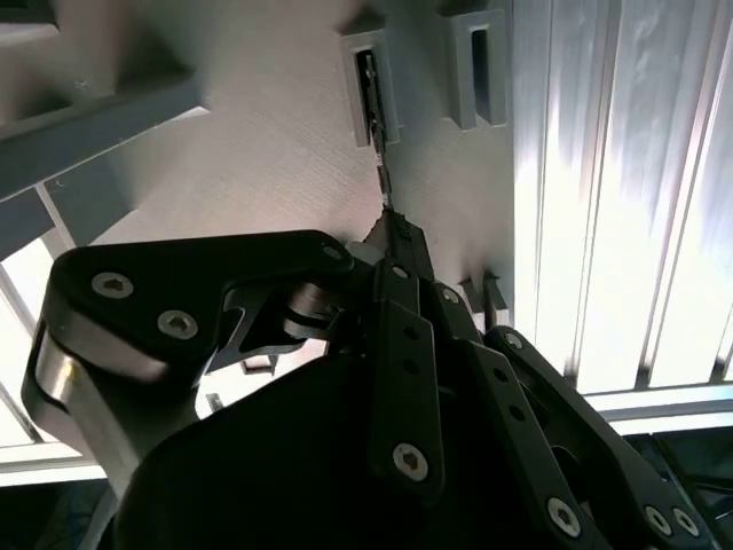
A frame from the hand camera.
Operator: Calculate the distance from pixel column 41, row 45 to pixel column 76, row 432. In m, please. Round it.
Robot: 0.15 m.
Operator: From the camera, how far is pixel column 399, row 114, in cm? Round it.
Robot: 17 cm.
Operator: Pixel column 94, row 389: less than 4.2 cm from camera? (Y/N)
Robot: N.
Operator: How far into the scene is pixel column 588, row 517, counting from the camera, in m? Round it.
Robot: 0.07 m.
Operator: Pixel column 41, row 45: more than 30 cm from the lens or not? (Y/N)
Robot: N.
